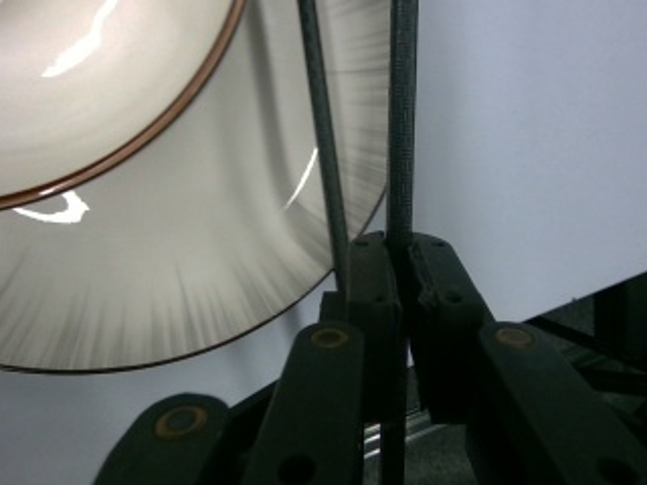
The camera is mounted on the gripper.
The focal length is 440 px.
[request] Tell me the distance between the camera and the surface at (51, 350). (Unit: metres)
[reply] ~0.136 m.
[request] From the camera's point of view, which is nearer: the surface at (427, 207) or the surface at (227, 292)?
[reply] The surface at (227, 292).
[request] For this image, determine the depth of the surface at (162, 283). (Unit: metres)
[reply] ~0.155 m.
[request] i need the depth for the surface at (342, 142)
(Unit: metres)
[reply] ~0.153 m.
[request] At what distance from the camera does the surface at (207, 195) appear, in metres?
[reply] ~0.154 m.
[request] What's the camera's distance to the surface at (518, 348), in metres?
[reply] ~0.066 m.
